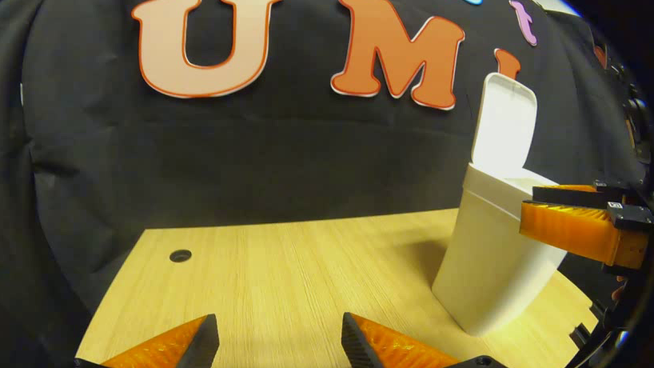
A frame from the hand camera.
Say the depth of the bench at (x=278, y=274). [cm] It's 47.8 centimeters away.
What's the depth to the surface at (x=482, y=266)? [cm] Around 36.0 centimeters.
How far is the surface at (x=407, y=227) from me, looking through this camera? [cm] 70.0 centimeters, roughly.
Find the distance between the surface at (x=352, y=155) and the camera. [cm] 62.3 centimeters.
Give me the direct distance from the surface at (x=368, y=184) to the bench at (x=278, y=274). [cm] About 35.6 centimeters apart.
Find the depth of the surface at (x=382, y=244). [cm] I'd say 61.4 centimeters.
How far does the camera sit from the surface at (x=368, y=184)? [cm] About 68.1 centimeters.
